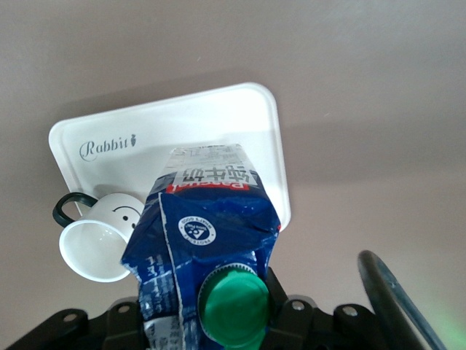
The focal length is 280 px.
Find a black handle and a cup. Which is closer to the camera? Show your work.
Black handle: at (63, 220), depth ≈ 35.2 cm
Cup: at (95, 240), depth ≈ 39.9 cm
Comparison: 35.2 < 39.9
Closer to the camera: black handle
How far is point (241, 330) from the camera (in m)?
0.122
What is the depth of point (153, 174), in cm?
39.9
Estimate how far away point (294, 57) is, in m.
0.339
